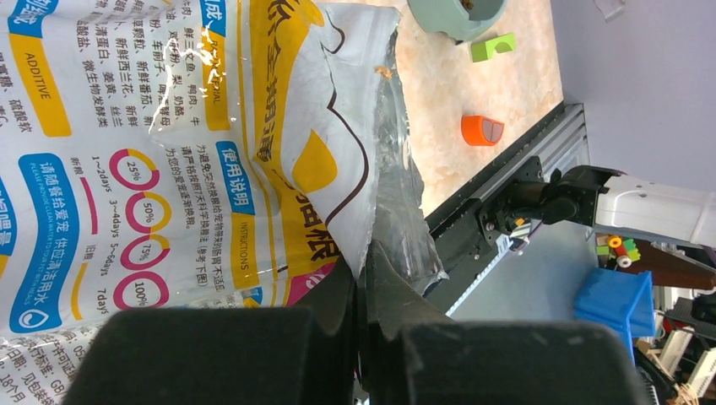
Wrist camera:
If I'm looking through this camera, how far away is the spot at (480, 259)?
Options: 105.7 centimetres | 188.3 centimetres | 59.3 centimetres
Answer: 59.3 centimetres
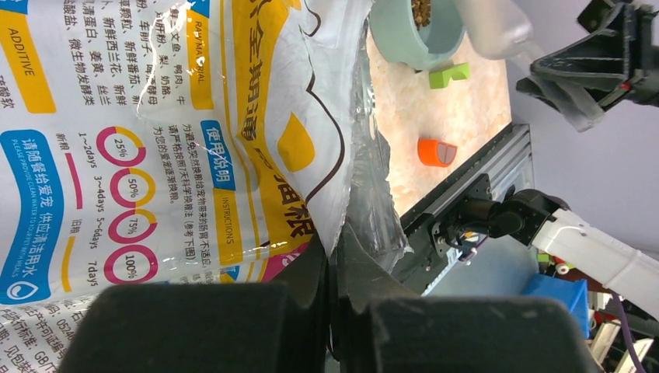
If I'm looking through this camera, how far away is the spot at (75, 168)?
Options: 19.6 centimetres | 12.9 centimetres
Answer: 19.6 centimetres
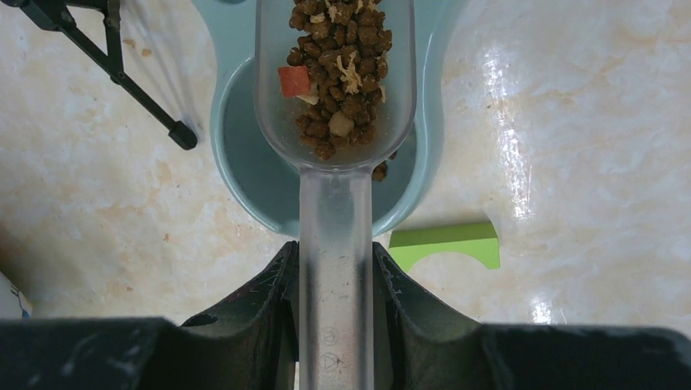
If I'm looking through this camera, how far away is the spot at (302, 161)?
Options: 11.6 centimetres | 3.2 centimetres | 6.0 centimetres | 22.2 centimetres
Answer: 11.6 centimetres
